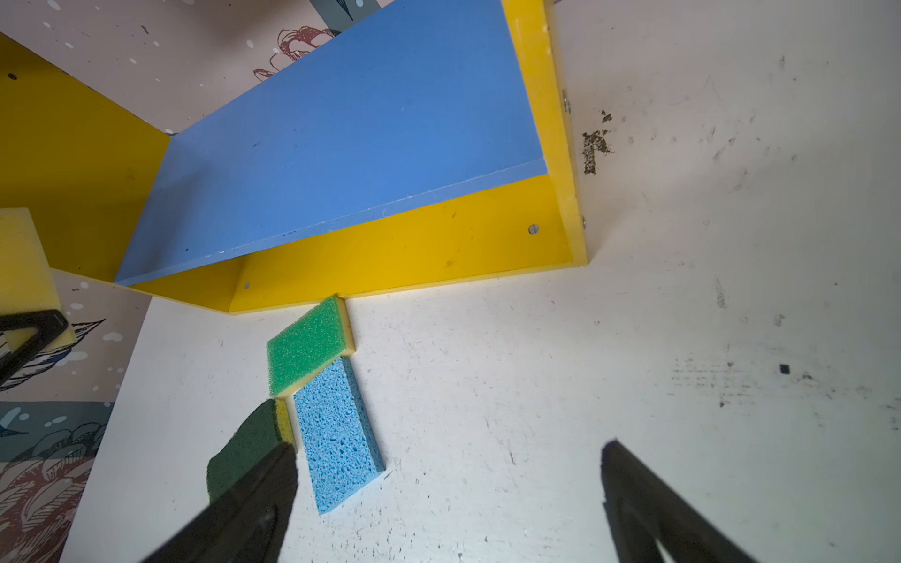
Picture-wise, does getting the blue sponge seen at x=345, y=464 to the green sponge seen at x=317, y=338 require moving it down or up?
up
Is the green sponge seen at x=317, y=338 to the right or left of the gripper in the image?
left
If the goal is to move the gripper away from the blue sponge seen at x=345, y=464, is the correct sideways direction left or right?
right
